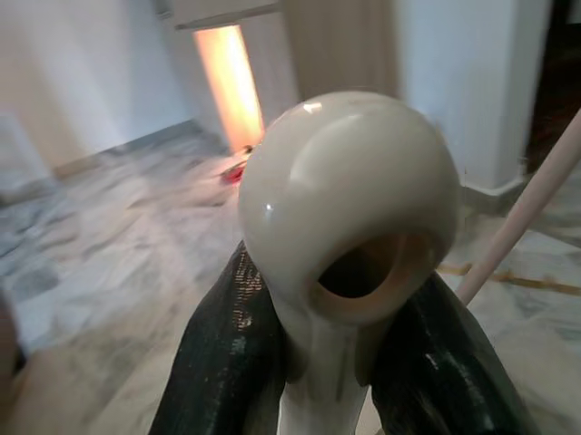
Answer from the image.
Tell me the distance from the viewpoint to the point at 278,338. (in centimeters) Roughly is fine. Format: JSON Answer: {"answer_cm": 6}
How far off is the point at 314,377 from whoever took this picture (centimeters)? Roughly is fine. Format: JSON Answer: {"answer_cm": 7}
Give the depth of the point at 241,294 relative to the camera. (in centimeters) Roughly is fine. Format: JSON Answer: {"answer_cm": 6}
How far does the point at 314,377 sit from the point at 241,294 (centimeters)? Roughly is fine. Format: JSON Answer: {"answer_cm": 2}
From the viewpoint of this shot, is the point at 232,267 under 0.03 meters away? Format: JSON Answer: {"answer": false}
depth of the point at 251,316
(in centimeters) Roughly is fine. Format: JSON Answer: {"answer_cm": 6}
